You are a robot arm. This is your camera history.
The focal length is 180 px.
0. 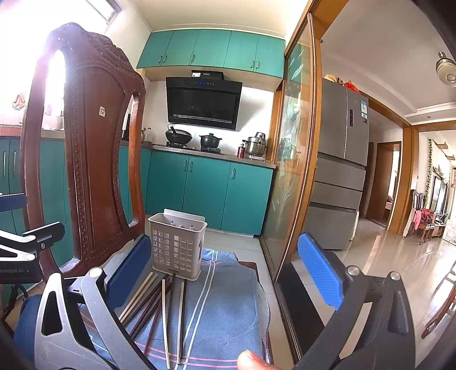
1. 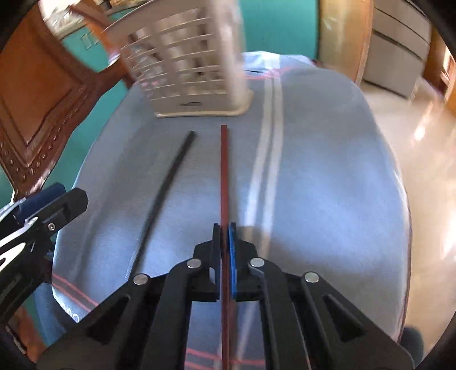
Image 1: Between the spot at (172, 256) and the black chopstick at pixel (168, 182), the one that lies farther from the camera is the black chopstick at pixel (168, 182).
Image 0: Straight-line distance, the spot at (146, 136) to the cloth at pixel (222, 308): 2.3 meters.
